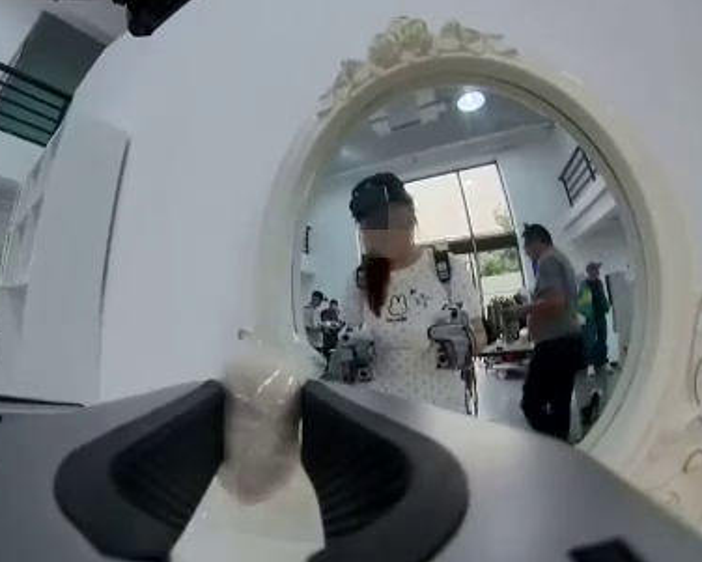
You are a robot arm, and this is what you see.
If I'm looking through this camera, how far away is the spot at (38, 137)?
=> approx. 157.2 centimetres
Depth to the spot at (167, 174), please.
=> approx. 61.8 centimetres
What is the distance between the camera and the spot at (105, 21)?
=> approx. 170.2 centimetres
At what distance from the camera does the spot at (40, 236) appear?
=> approx. 49.9 centimetres
